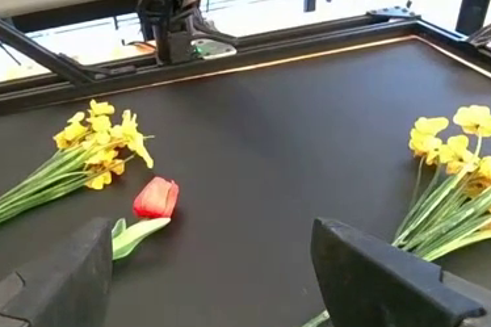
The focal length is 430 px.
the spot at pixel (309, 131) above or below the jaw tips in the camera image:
Above
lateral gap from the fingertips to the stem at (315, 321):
7.5 cm to the right
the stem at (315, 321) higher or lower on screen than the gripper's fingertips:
Lower
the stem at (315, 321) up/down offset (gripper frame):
13.7 cm down
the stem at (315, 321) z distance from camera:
27.7 cm
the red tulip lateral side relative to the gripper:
Left
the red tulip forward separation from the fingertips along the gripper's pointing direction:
23.0 cm
